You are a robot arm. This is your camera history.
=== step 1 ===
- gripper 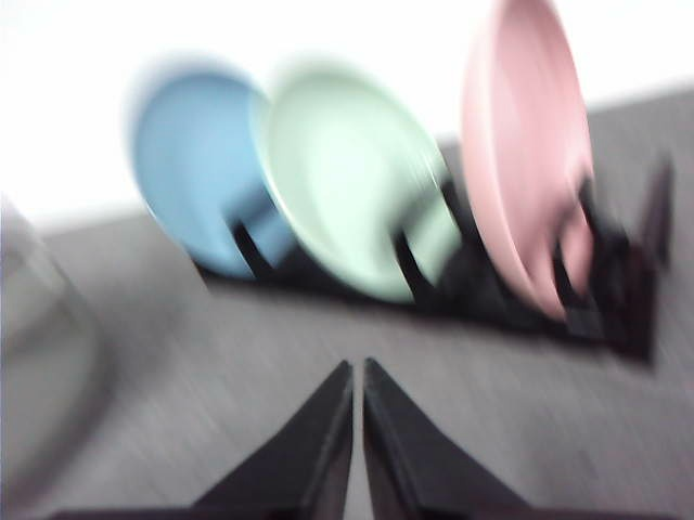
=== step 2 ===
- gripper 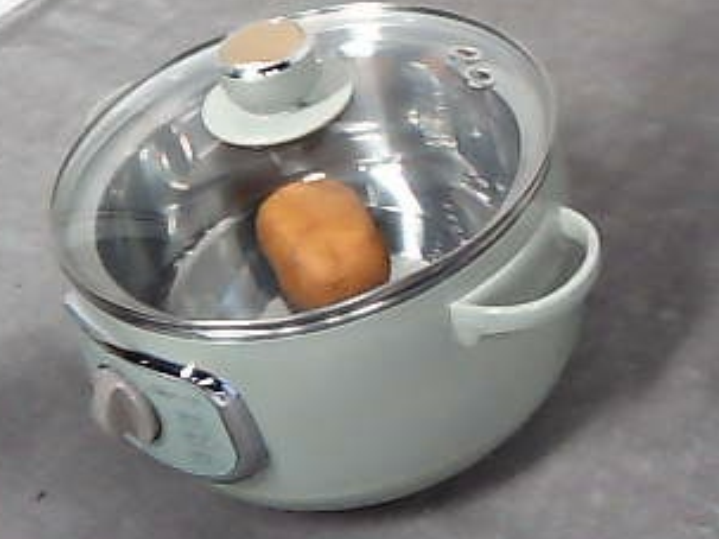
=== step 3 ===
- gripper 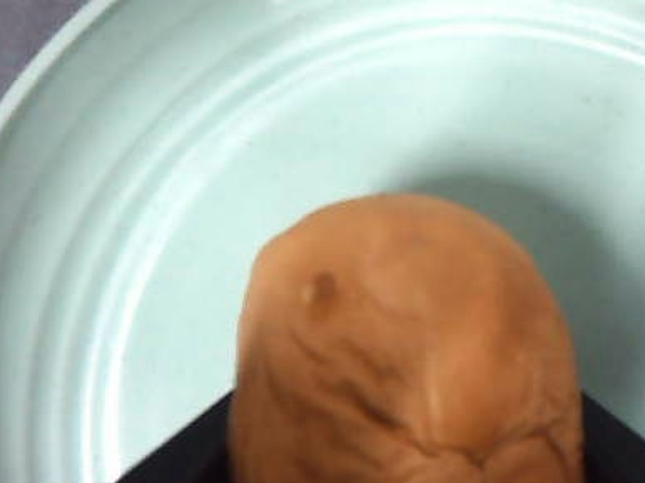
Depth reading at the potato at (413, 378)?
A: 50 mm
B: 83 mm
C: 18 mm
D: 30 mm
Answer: B
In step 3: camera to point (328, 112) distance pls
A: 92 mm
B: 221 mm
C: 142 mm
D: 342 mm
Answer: C
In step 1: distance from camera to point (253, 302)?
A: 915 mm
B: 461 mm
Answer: B
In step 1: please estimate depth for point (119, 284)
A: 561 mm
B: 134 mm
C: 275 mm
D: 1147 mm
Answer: A
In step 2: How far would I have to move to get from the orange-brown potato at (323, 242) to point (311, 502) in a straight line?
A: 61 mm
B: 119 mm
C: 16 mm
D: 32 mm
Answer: B
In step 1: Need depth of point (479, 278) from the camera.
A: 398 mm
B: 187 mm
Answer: A
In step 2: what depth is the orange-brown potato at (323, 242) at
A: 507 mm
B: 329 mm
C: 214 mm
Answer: A
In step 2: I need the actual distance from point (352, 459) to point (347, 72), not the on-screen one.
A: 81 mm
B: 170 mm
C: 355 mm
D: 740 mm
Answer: B
